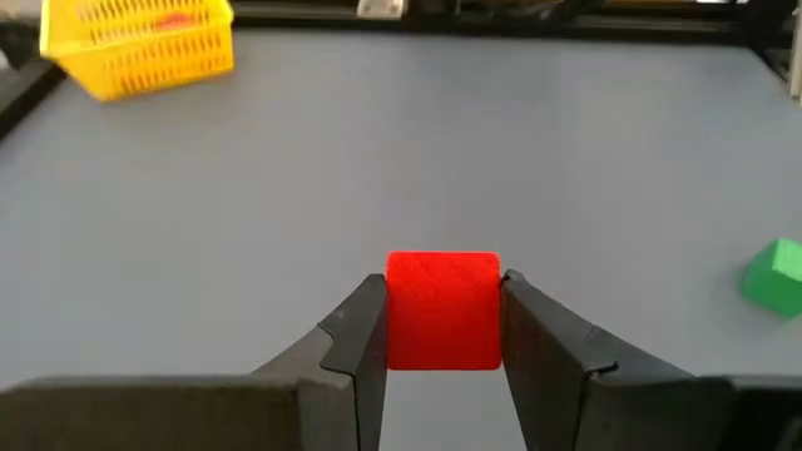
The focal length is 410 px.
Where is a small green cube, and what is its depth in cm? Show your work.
Position in the image: (776, 276)
Opposite edges: (770, 243), (770, 310)
Size in pixels = 310 − 243 = 67 px
True size ≈ 4.1 cm
Distance from the camera = focal length × true size ÷ size in pixels = 410 × 4.1 ÷ 67 = 25.1 cm
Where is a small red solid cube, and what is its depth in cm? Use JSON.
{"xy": [441, 311], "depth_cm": 9.5}
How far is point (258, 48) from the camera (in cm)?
43.4
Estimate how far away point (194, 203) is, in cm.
29.9
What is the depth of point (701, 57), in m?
0.43
